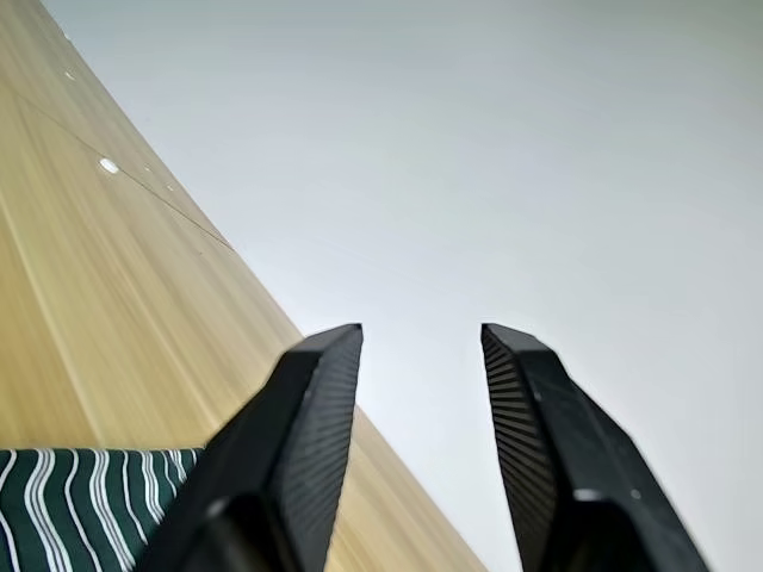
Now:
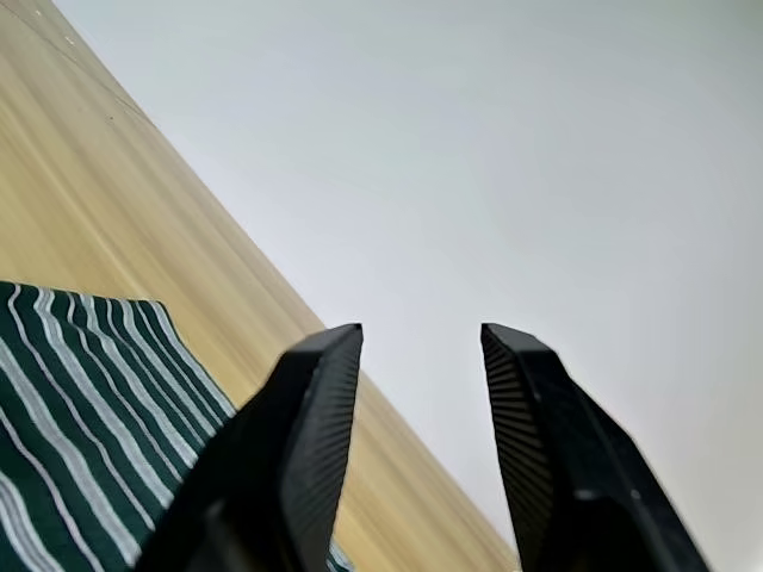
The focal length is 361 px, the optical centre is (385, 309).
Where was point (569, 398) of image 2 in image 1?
on the gripper
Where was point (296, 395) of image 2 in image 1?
on the gripper
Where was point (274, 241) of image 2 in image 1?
hidden
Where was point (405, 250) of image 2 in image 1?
[448, 363]
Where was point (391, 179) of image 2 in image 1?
[431, 296]
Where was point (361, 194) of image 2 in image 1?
[403, 311]
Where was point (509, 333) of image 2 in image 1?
on the gripper
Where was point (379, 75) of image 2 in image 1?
[417, 210]
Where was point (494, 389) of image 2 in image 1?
on the gripper
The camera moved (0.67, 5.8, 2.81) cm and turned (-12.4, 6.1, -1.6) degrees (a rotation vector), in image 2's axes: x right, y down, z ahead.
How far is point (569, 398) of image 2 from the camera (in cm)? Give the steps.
In image 1: it moves with the camera, so can't triangulate
Depth by eye ~ 6.3 cm
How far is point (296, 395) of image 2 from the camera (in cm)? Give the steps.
In image 1: it moves with the camera, so can't triangulate
Depth by eye ~ 6.3 cm
